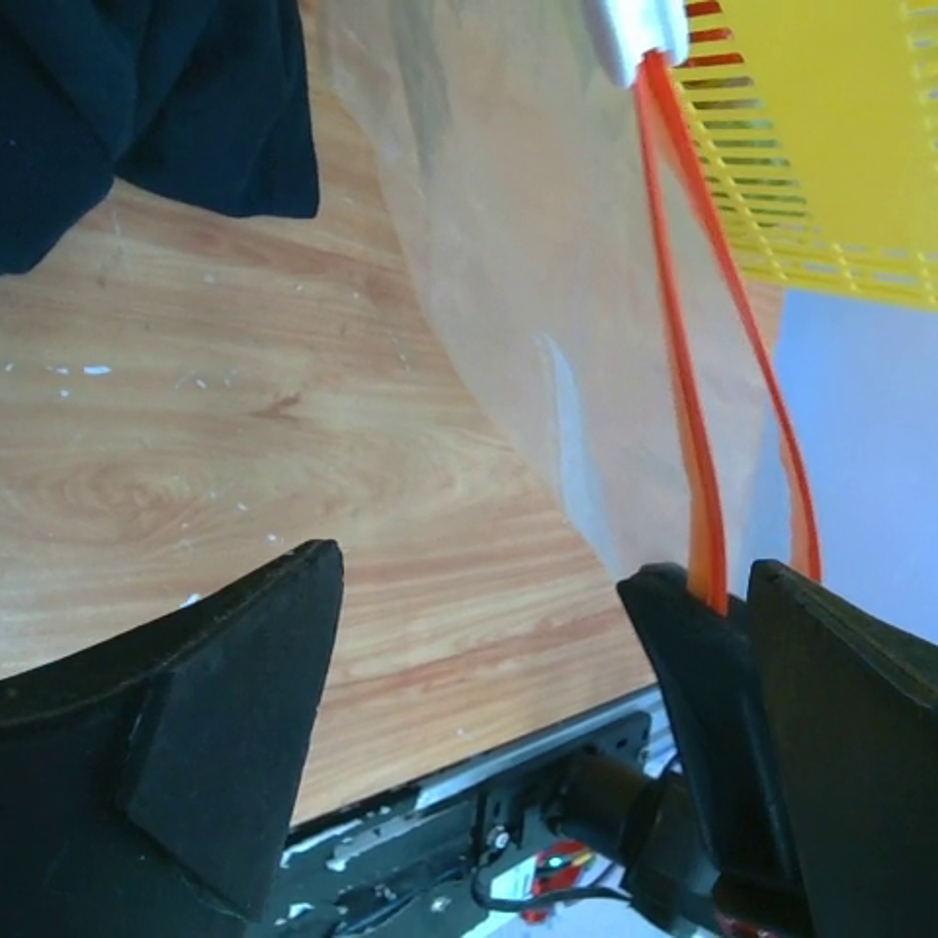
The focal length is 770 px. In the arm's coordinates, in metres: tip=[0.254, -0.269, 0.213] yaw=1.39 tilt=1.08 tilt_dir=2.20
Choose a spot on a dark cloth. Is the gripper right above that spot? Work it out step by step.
Dark cloth: at (38, 98)
Going straight down, the gripper lands at: (103, 455)
Gap right in the picture ≈ -0.038 m
Gap up in the picture ≈ 0.098 m
Picture right, in the arm's axes = (cos(yaw), sin(yaw)) = (cos(1.39), sin(1.39)) = (0.180, 0.984)
Picture up, in the arm's axes = (-sin(yaw), cos(yaw)) = (-0.984, 0.180)
Move = gap right × picture right + gap up × picture up = -0.038 × (0.180, 0.984) + 0.098 × (-0.984, 0.180) = (-0.103, -0.020) m
Goal = tip + move = (0.254, -0.269) + (-0.103, -0.020) = (0.151, -0.289) m
Length of the move = √((-0.103)² + (-0.020)²) = 0.105 m
Lined up (within 0.02 m)? 0.105 ≥ 0.02, so no
